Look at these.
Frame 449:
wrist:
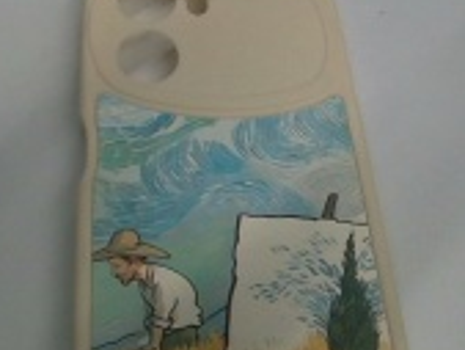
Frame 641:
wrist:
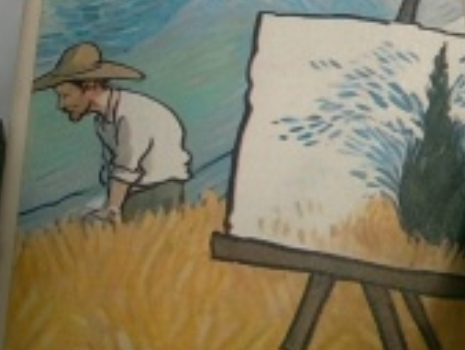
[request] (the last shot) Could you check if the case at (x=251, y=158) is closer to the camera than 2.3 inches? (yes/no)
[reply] no
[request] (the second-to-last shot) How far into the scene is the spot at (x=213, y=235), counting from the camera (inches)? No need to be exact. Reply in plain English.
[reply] The spot at (x=213, y=235) lies at roughly 6 inches from the camera.
